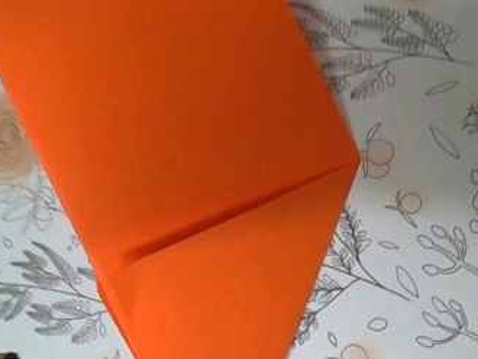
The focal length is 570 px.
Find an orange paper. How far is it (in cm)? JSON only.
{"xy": [147, 47], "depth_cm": 18.8}
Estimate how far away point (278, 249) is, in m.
0.19
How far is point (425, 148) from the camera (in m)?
0.19
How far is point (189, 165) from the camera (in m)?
0.19
